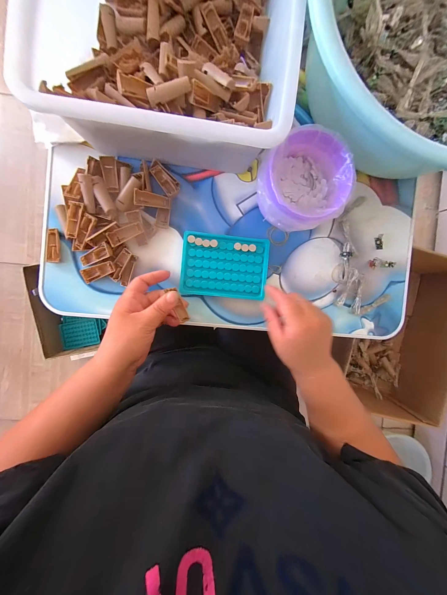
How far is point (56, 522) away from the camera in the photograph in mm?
152

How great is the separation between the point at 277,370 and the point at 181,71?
1.428ft

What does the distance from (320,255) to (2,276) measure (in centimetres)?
104.0

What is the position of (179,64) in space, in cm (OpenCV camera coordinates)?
(-5.1, -27.0, 24.7)

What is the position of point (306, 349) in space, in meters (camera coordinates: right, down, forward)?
(0.107, 0.067, 0.274)

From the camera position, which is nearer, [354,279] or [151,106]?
[151,106]

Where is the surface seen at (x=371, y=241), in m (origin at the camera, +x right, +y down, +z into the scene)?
(0.247, -0.095, 0.358)

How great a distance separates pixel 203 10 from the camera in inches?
11.52

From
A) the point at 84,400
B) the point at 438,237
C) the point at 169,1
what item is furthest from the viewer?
the point at 438,237

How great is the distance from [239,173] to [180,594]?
439 millimetres

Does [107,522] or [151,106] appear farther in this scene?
[151,106]

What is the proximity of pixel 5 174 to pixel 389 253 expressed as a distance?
1.194m

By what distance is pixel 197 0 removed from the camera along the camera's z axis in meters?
0.292

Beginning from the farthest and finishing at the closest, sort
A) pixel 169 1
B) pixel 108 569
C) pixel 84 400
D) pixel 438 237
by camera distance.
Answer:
pixel 438 237 > pixel 169 1 > pixel 84 400 > pixel 108 569

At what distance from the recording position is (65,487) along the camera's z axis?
0.169m

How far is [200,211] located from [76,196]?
6.86 inches

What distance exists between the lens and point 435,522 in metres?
0.192

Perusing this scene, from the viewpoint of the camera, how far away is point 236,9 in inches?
11.89

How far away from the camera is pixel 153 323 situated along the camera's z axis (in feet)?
0.846

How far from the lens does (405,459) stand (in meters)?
0.916

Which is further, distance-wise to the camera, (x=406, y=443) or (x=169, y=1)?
(x=406, y=443)

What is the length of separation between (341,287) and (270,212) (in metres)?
0.179

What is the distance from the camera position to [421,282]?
63.8 centimetres
